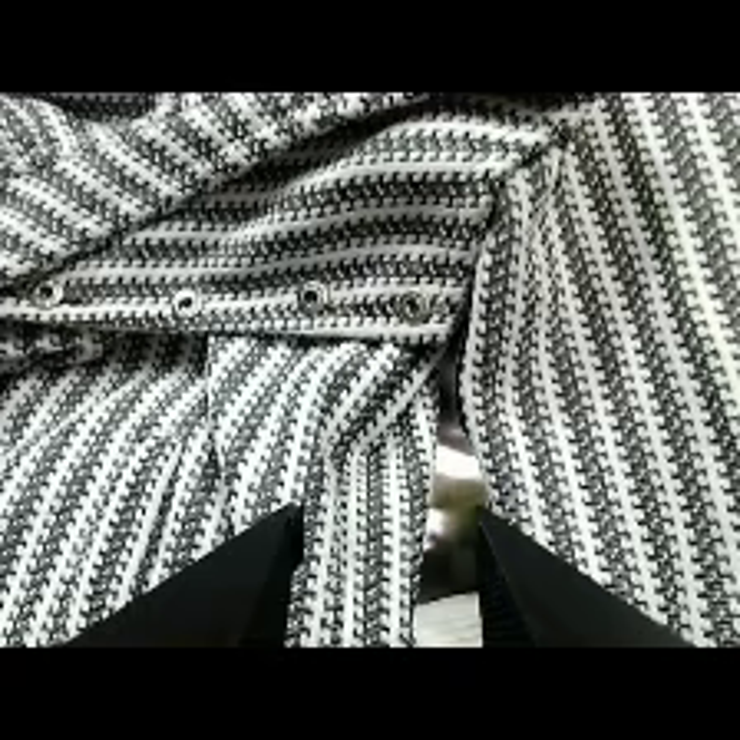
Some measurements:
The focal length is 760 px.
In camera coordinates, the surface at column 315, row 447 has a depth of 25.6 cm.
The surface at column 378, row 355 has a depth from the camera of 28.0 cm.
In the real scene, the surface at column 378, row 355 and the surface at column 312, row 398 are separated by 3.3 cm, point to point.
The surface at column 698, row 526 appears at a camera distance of 25.6 cm.
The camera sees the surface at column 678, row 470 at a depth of 26.1 cm.
